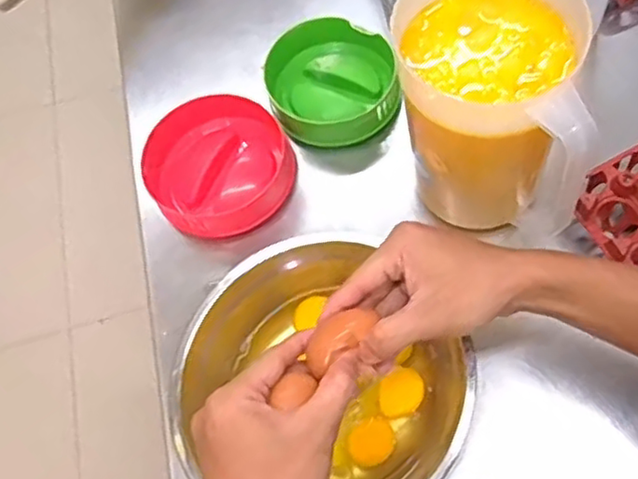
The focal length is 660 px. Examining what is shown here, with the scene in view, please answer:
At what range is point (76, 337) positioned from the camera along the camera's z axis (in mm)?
1504

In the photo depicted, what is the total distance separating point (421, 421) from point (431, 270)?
17.5 centimetres

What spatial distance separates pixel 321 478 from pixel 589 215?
0.311m

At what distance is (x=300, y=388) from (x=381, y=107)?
0.958 feet

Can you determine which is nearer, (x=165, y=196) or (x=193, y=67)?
(x=165, y=196)

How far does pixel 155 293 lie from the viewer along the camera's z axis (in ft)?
2.041

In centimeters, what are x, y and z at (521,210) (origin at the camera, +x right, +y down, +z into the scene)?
(16.9, -2.4, 53.5)

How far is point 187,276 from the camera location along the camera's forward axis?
0.631m

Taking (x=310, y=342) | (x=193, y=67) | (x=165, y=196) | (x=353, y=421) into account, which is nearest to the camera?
(x=310, y=342)

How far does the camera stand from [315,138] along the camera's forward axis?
0.636 m

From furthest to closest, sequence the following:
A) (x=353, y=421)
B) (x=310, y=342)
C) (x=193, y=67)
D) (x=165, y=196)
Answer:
(x=193, y=67)
(x=165, y=196)
(x=353, y=421)
(x=310, y=342)

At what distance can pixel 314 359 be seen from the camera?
425mm

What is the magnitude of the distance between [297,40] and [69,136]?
1.141 metres

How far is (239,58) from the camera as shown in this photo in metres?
0.711

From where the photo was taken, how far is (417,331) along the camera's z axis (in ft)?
1.298

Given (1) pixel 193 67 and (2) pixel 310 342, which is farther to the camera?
(1) pixel 193 67

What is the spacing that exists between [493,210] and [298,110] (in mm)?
225

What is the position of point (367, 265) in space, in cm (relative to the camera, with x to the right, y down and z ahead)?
(3.1, 1.6, 42.3)

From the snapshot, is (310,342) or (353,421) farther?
(353,421)

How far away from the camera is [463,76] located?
433mm

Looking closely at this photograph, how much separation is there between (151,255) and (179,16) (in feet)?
0.915

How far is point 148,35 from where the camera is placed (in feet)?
2.429

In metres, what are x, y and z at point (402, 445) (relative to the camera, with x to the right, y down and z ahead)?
(0.066, 0.157, 0.522)
